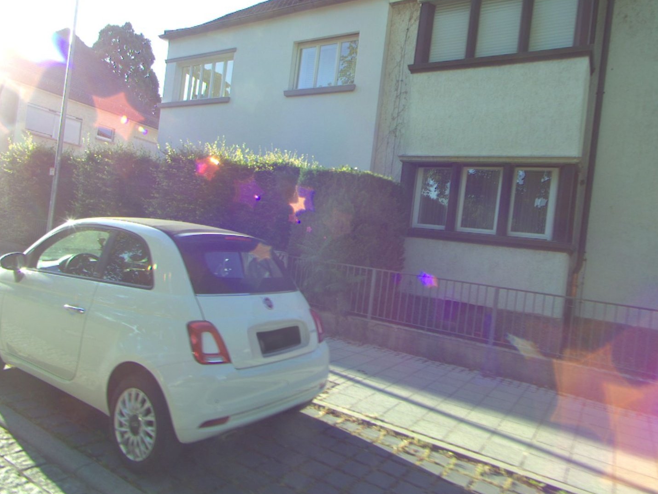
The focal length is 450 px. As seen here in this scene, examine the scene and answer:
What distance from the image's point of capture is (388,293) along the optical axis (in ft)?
23.4

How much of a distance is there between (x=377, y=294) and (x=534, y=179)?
3773 millimetres

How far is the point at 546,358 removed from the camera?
20.3ft

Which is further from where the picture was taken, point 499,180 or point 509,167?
point 499,180

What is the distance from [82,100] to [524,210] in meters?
24.1

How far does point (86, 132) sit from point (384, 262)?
2329 cm

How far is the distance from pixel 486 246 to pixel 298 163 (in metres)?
4.04

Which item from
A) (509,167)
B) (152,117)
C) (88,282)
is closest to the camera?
(88,282)

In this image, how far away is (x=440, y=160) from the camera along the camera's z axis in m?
8.51

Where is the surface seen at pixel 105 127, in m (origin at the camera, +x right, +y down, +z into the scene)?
(-13.45, -6.90, 27.85)

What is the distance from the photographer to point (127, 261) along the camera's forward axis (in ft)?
10.4

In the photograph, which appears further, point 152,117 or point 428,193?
point 152,117

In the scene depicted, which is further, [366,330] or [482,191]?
[482,191]

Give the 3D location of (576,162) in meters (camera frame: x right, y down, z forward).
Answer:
(4.02, -1.32, 7.29)

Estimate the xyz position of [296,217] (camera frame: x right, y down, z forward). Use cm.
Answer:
(-55, -50, 787)

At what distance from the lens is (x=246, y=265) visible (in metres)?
3.35

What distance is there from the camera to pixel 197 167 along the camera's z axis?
30.2 feet

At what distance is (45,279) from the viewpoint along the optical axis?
143 inches

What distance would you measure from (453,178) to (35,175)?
36.7 feet

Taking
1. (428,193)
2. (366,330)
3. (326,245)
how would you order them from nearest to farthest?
(366,330) → (326,245) → (428,193)

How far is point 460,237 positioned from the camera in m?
8.20

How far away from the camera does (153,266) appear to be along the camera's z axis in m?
3.06

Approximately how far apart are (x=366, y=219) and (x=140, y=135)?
81.8 feet
